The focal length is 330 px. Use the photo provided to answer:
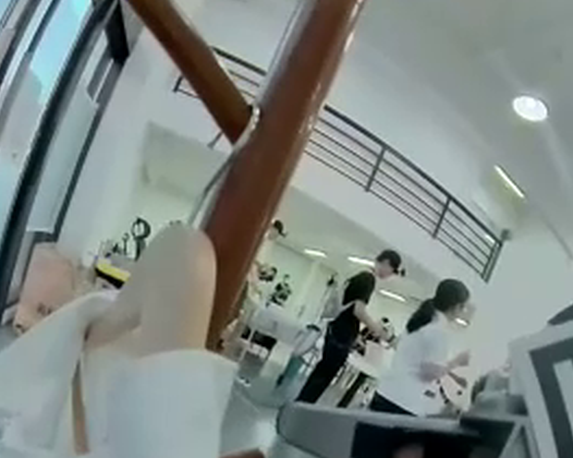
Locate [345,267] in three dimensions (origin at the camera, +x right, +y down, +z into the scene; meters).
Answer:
(0.928, 0.573, 5.389)

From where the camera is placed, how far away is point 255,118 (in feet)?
0.52

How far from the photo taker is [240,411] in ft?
8.43

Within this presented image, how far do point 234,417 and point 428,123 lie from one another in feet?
16.84

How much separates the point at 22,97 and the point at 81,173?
4.931ft

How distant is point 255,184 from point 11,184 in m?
2.14

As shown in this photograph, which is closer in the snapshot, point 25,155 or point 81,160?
point 25,155

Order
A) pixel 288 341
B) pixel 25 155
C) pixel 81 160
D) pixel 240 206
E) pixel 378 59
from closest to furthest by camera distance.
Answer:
1. pixel 240 206
2. pixel 25 155
3. pixel 81 160
4. pixel 288 341
5. pixel 378 59

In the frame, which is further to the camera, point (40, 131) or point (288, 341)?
point (288, 341)

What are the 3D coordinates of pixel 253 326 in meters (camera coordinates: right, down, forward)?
(-0.381, 1.208, 4.085)

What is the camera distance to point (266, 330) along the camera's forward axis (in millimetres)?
4129

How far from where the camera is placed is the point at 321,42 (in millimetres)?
169

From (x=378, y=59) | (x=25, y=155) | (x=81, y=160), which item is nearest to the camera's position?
(x=25, y=155)

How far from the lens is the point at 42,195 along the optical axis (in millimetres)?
2085

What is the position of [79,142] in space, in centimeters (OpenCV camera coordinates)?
(-171.5, -86.0, 259.1)

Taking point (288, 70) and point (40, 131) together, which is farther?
point (40, 131)

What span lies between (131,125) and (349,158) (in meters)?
3.13

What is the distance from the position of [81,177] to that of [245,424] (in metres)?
2.67

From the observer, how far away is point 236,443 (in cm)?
199.4

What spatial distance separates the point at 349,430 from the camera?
14.9cm

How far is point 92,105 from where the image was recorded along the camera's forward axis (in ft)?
8.56

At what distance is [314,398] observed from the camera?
290.3 centimetres

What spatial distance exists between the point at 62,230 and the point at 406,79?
5187 millimetres
